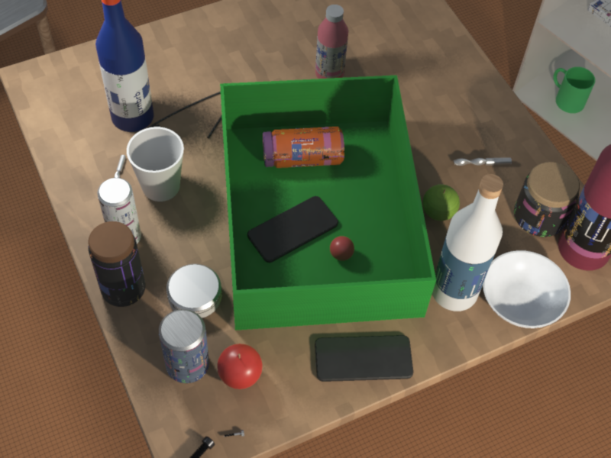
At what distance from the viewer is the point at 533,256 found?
1.551 m

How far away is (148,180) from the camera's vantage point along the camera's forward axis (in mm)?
1556

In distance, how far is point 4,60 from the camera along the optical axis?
2.739 meters

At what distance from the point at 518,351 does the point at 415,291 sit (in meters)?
0.949

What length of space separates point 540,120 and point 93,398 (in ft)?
4.660

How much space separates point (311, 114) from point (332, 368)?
475 millimetres

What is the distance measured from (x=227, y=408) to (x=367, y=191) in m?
0.454

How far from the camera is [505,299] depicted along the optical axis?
154.1 centimetres

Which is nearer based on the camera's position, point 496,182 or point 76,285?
point 496,182

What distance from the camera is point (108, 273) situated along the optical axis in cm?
141.8

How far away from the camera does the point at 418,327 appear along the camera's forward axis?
1513 millimetres

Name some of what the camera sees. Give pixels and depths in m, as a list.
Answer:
- can [184,346]: 1.348 m
- jar [117,263]: 1.402 m

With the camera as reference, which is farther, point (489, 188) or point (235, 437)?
point (235, 437)

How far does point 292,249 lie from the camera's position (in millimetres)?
1570

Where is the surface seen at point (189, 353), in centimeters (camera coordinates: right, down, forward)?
(-16.4, 17.5, 135.8)

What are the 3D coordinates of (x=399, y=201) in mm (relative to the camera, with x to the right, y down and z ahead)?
(160, -46, 1636)

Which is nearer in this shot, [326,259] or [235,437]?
[235,437]

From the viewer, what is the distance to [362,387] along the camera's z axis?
1456 mm
